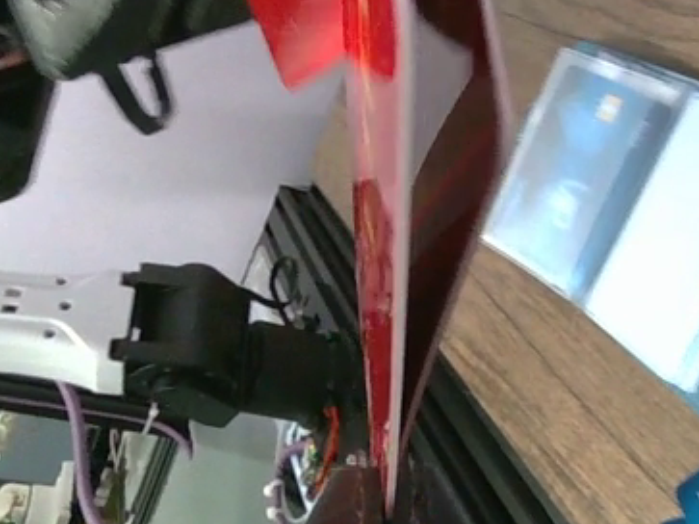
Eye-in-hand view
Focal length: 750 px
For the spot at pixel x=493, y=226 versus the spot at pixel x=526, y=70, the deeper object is the spot at pixel x=526, y=70.
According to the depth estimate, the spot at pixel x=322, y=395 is 50.3 cm from the camera.
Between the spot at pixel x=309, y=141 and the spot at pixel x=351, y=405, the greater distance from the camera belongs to the spot at pixel x=309, y=141.
